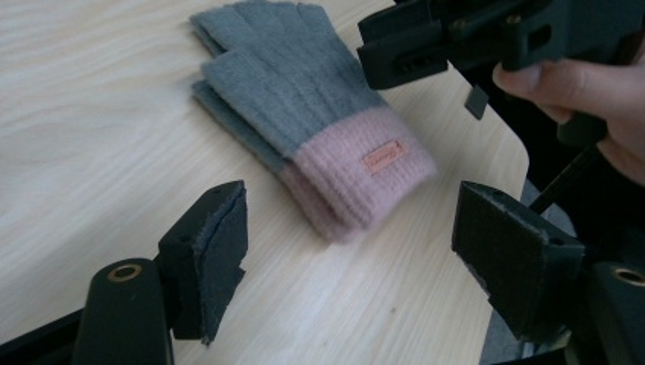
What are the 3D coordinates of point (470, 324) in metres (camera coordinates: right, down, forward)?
(0.095, 0.091, 0.210)

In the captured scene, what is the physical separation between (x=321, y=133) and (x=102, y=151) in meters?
0.105

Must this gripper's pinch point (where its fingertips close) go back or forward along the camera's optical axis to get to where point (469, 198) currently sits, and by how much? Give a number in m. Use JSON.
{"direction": "back", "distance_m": 0.021}

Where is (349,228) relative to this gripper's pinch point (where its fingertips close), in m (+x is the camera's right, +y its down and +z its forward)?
(0.004, 0.016, 0.057)

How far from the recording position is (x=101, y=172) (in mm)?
142

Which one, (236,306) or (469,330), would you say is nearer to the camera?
(236,306)

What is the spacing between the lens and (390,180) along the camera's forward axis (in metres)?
0.184

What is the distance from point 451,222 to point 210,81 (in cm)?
18.6

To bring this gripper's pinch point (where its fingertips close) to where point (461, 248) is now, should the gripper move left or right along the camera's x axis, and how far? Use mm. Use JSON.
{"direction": "right", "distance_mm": 32}

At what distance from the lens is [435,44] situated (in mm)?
151

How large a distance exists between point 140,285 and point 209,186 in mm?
104

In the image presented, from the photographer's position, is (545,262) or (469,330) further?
(469,330)

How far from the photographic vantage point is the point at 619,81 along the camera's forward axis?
0.484 ft

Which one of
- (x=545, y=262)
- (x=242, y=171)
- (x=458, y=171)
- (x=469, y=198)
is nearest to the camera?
(x=545, y=262)

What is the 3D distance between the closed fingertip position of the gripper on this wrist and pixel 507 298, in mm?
53

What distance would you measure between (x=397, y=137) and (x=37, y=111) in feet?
0.578

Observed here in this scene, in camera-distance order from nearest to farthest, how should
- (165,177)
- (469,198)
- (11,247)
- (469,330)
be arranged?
(469,198) < (11,247) < (165,177) < (469,330)

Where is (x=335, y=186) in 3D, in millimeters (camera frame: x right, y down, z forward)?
(7, 2, 170)

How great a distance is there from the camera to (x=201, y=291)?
0.234 feet

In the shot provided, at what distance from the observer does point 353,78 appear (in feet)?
0.723

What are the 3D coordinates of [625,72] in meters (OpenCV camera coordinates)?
(0.137, -0.050, 0.148)

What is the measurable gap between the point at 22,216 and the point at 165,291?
97 mm

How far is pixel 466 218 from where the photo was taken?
0.310 feet

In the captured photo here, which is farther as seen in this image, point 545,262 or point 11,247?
point 11,247

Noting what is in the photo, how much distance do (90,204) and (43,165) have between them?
0.95 inches

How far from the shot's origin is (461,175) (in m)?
0.269

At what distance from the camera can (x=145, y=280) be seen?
0.209 ft
